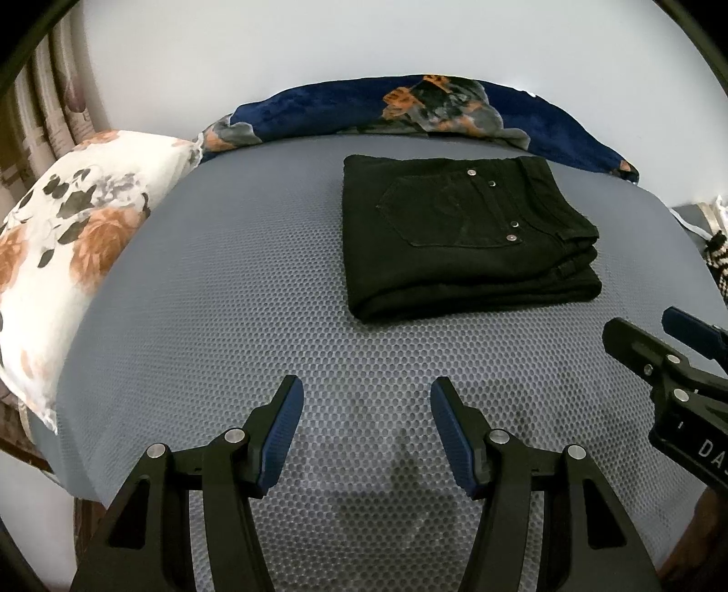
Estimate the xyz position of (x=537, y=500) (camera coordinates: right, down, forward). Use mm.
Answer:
(122, 135, 137)

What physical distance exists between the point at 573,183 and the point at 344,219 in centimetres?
42.7

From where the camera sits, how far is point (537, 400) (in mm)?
178

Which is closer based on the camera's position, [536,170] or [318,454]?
[318,454]

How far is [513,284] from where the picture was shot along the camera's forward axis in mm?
214

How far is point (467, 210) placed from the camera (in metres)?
0.259

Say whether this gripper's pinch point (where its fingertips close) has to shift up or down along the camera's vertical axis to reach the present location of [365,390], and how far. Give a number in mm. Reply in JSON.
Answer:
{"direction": "down", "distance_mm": 23}

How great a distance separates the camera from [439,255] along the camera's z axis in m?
0.222

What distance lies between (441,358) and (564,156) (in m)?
0.522

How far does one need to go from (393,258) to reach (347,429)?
13.6 centimetres

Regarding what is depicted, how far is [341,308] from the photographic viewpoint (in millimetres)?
237

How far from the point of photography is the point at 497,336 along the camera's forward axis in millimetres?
212

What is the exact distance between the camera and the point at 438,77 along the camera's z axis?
0.379m

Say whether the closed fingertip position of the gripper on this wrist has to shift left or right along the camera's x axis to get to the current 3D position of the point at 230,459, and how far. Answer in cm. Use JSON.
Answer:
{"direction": "left", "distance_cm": 3.8}

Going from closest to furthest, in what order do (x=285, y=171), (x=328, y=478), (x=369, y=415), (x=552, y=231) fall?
1. (x=328, y=478)
2. (x=369, y=415)
3. (x=552, y=231)
4. (x=285, y=171)

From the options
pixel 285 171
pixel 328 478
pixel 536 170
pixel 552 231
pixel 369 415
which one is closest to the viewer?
pixel 328 478

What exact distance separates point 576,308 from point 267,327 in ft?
0.958

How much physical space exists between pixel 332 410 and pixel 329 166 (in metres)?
0.351

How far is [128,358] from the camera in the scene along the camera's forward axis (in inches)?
8.46

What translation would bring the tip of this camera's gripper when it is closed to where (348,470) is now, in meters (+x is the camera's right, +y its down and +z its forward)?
(-0.010, 0.070, 0.032)

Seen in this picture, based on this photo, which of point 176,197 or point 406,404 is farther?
point 176,197

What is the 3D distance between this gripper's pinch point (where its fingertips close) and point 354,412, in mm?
66

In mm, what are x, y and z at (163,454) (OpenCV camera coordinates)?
(-61, 44, 61)

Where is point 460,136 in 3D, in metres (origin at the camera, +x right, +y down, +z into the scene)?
(0.187, -0.337, 0.454)

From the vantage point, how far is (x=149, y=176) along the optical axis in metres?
0.373

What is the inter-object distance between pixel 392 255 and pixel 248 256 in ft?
0.522

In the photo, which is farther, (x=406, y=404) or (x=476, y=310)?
(x=476, y=310)
